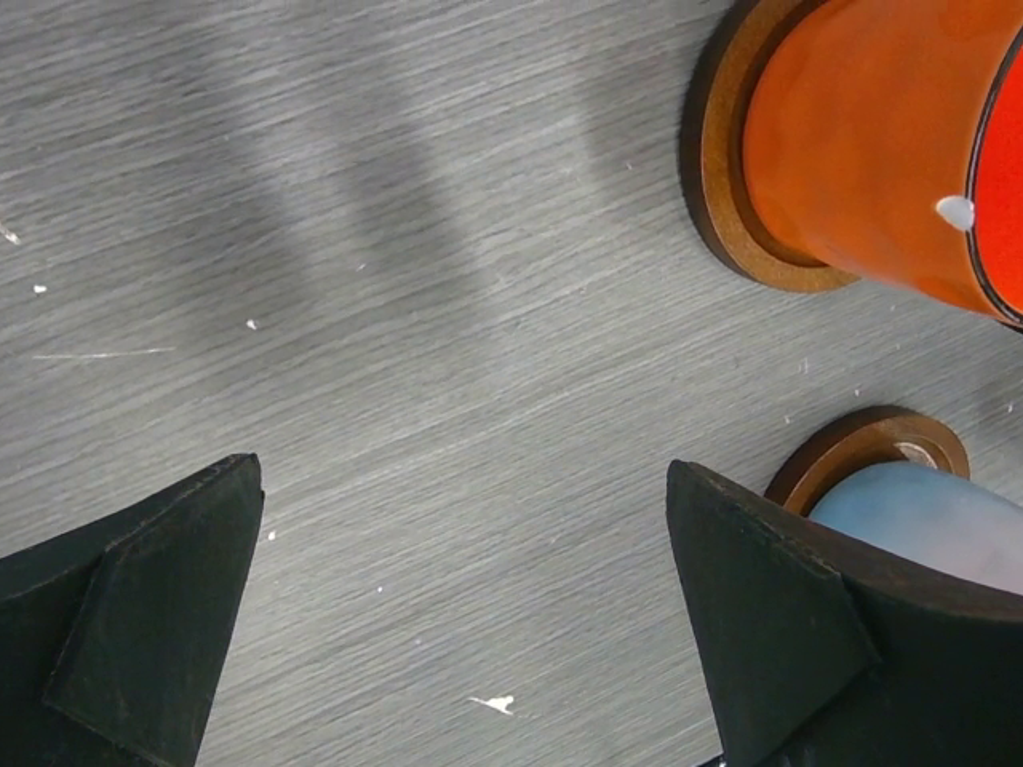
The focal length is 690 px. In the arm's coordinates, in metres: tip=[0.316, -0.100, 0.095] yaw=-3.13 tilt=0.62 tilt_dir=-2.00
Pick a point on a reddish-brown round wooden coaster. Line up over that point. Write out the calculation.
Reddish-brown round wooden coaster: pixel (884, 432)
Where the gripper would land: (391, 368)
Gap right in the image ≈ 0.202 m
Gap up in the image ≈ -0.042 m
Image right, in the arm's axes = (cos(yaw), sin(yaw)) = (cos(-3.13), sin(-3.13)) = (-1.000, -0.012)
Image up, in the arm's axes = (-sin(yaw), cos(yaw)) = (0.012, -1.000)
Move = gap right × image right + gap up × image up = 0.202 × (-1.000, -0.012) + (-0.042) × (0.012, -1.000) = (-0.203, 0.040) m
Goal = tip + move = (0.316, -0.100) + (-0.203, 0.040) = (0.113, -0.060) m
Length of the move = √((-0.203)² + 0.040²) = 0.207 m
Lined up before moving (within 0.02 m)? 0.207 ≥ 0.02, so no
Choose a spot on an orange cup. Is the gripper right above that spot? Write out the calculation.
Orange cup: pixel (918, 135)
Where the gripper would land: (391, 368)
Gap right in the image ≈ 0.107 m
Gap up in the image ≈ 0.070 m
Image right, in the arm's axes = (cos(yaw), sin(yaw)) = (cos(-3.13), sin(-3.13)) = (-1.000, -0.012)
Image up, in the arm's axes = (-sin(yaw), cos(yaw)) = (0.012, -1.000)
Move = gap right × image right + gap up × image up = 0.107 × (-1.000, -0.012) + 0.070 × (0.012, -1.000) = (-0.106, -0.071) m
Goal = tip + move = (0.316, -0.100) + (-0.106, -0.071) = (0.210, -0.171) m
Length of the move = √((-0.106)² + (-0.071)²) = 0.128 m
Lined up (within 0.02 m)? 0.128 ≥ 0.02, so no
